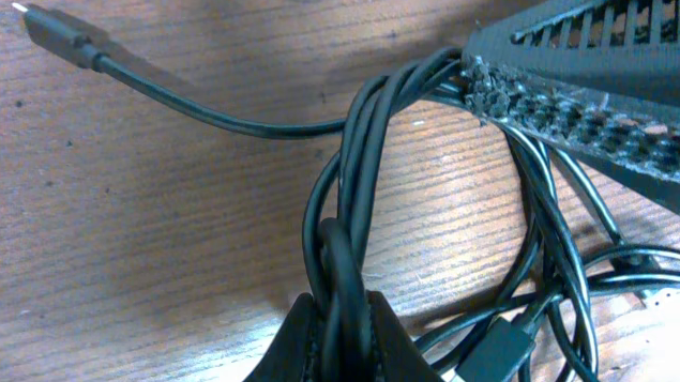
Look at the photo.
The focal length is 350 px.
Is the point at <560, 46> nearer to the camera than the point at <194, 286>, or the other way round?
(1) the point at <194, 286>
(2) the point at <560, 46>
2

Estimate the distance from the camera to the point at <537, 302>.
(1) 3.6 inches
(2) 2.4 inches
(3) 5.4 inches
3

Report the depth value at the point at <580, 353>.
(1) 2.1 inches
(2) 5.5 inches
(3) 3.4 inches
2

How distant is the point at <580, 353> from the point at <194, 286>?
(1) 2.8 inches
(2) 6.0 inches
2

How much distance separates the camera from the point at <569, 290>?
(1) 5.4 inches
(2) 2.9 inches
1

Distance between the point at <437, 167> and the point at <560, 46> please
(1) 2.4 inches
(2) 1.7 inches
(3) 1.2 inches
1

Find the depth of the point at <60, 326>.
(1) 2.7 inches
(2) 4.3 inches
2

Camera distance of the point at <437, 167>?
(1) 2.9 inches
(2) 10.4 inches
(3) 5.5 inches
3

